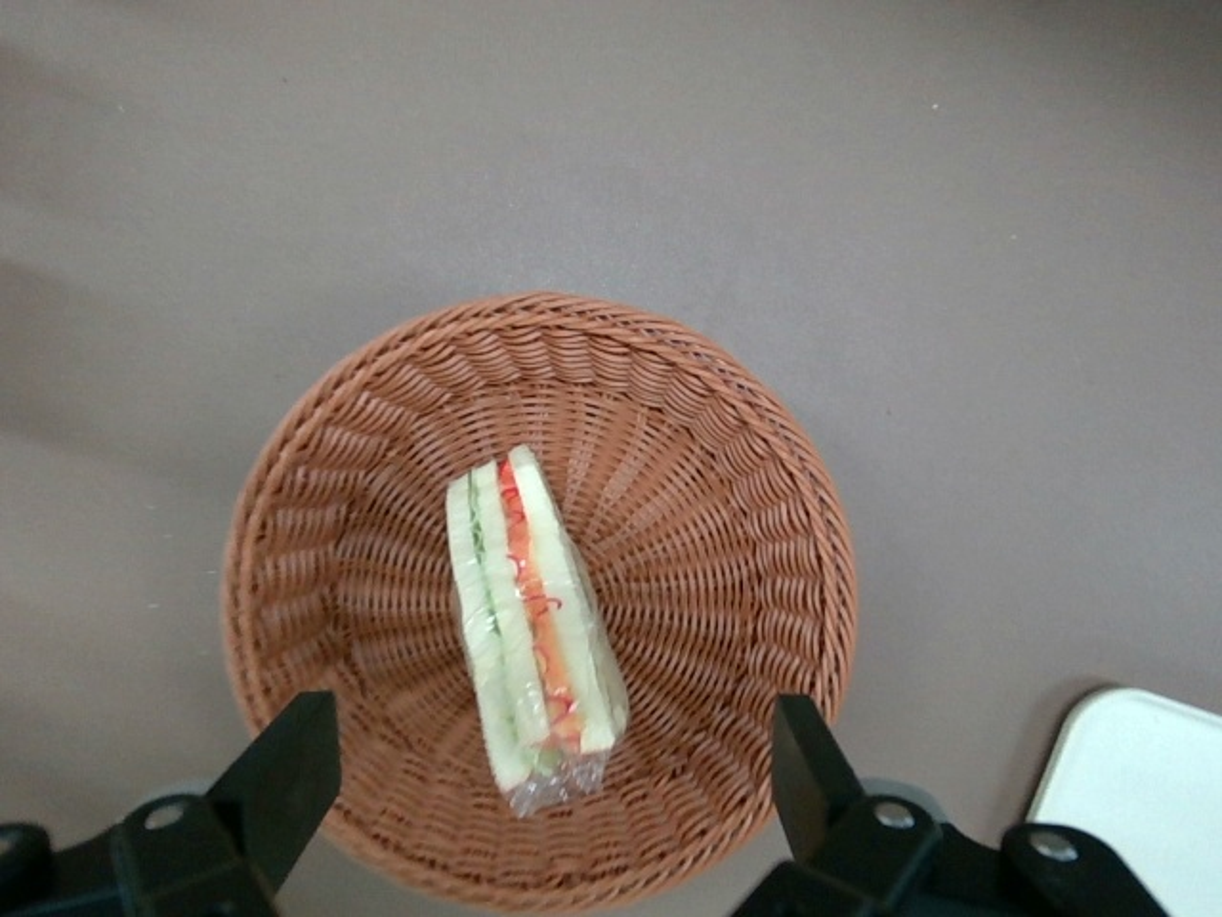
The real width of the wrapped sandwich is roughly 5.6 cm.
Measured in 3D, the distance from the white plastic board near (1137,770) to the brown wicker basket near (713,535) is 27.7 cm.
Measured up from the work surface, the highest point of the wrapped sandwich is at 12.9 cm.
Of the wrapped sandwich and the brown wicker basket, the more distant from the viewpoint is the brown wicker basket.
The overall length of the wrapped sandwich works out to 15.0 cm.
